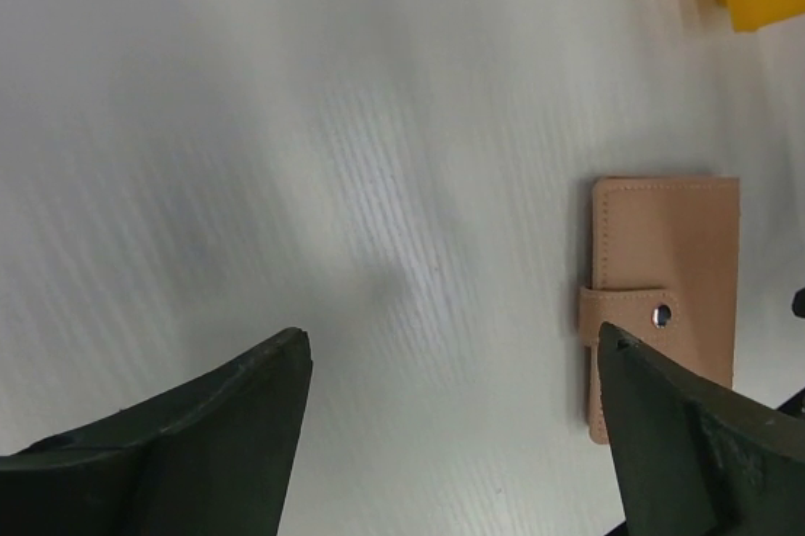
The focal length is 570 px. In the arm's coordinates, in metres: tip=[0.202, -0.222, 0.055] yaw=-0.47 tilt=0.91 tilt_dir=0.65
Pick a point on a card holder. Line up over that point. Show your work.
Card holder: pixel (667, 231)
Going straight down, the gripper lands at: (391, 318)
Offset right in the picture ~ 0.109 m
Offset up in the picture ~ 0.028 m
Picture right, in the arm's axes = (cos(yaw), sin(yaw)) = (cos(-0.47), sin(-0.47)) = (0.892, -0.453)
Picture up, in the arm's axes = (-sin(yaw), cos(yaw)) = (0.453, 0.892)
Move = offset right * picture right + offset up * picture up = 0.109 * (0.892, -0.453) + 0.028 * (0.453, 0.892) = (0.110, -0.024) m
Target = tip + move = (0.202, -0.222) + (0.110, -0.024) = (0.312, -0.246) m
Length of the move = sqrt(0.110**2 + (-0.024)**2) = 0.113 m
Lined up before moving (within 0.02 m)? 0.113 >= 0.02, so no
